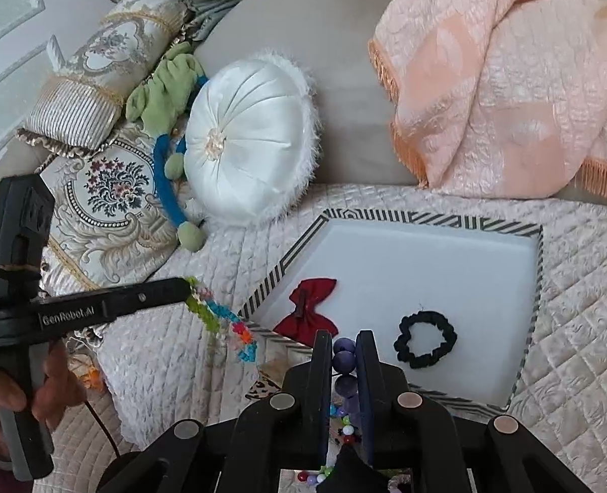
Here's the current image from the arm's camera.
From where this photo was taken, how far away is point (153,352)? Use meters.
0.465 m
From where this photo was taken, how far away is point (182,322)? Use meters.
0.492 m
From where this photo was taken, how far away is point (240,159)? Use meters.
0.583 m
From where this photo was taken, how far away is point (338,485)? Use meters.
0.188 m
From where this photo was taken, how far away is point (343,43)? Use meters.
0.491 m
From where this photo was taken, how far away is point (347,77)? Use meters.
0.521 m
